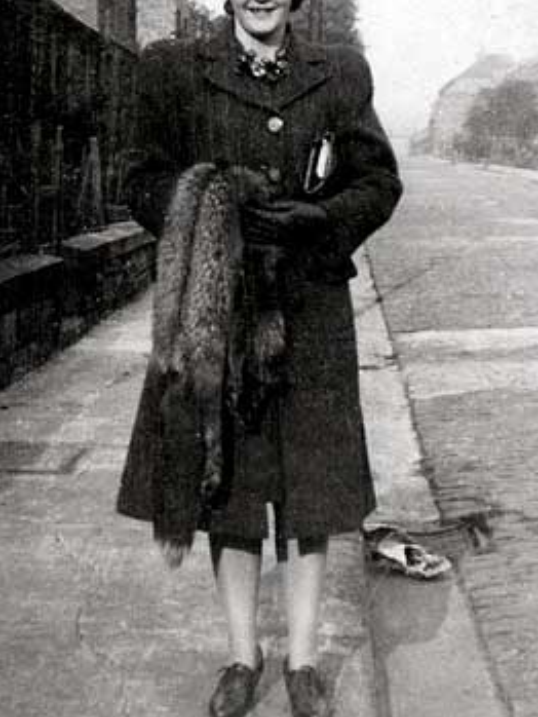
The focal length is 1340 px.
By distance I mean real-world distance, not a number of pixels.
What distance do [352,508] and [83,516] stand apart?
6.58ft

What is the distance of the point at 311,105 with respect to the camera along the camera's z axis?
3.30 metres

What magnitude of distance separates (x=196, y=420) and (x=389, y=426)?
4.54 meters

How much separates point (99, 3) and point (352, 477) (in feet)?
83.5

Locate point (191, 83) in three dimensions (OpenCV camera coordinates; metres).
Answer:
(-0.19, -0.68, 3.30)

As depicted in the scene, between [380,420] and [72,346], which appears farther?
[72,346]

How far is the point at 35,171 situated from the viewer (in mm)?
9740

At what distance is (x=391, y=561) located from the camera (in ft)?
16.2

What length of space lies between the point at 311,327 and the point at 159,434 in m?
0.46

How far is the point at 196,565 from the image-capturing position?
464cm

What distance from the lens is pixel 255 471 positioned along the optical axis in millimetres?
3359

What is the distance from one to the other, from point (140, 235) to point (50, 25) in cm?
291

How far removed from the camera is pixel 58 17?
10.5m

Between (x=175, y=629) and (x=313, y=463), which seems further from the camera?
(x=175, y=629)

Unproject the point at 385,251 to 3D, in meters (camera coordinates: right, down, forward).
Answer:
(1.87, -1.72, 21.53)

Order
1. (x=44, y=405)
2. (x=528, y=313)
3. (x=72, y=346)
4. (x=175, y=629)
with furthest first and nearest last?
(x=528, y=313), (x=72, y=346), (x=44, y=405), (x=175, y=629)

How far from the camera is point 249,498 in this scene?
335cm

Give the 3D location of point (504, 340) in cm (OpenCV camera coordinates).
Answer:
(198, -16, 1127)

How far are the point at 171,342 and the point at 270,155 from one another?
1.75 ft

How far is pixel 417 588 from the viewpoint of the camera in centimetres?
476

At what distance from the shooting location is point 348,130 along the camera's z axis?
332 centimetres

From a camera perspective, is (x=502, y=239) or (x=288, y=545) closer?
(x=288, y=545)

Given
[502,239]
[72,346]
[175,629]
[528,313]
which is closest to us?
[175,629]
